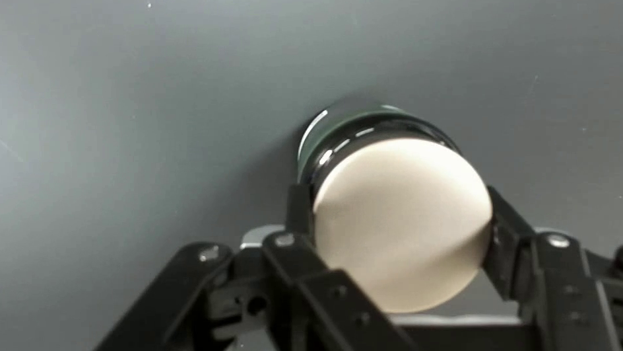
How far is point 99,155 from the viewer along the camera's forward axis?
0.229 m

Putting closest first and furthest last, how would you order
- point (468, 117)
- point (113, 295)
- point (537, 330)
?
point (537, 330) < point (113, 295) < point (468, 117)

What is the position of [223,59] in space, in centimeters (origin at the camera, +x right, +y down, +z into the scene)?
(-4.3, -5.6, 23.4)

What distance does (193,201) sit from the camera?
247mm

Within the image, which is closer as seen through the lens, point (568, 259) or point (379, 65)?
point (568, 259)

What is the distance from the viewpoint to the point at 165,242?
24.8 centimetres

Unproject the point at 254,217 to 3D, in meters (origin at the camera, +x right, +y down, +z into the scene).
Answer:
(-0.030, 0.022, 0.258)

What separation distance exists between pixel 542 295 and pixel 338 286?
1.59 inches

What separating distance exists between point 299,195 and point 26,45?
0.489ft

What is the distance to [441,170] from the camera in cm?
15.1

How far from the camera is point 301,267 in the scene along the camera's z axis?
4.31 inches

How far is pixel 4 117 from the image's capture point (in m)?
0.214

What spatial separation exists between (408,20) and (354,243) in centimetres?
14.8

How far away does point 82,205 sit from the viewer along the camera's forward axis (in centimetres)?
23.2

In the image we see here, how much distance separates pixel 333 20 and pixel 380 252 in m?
0.136

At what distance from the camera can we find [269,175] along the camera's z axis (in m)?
0.254

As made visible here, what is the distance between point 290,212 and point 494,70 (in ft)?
0.618

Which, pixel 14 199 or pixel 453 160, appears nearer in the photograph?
pixel 453 160

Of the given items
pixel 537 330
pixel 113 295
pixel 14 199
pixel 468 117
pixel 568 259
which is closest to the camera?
pixel 537 330

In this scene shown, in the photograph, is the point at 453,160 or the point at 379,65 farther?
the point at 379,65

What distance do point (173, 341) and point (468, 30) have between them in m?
0.236

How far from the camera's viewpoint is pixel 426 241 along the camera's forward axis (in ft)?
0.511

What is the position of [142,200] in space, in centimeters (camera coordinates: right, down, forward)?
(-8.4, 1.2, 24.0)
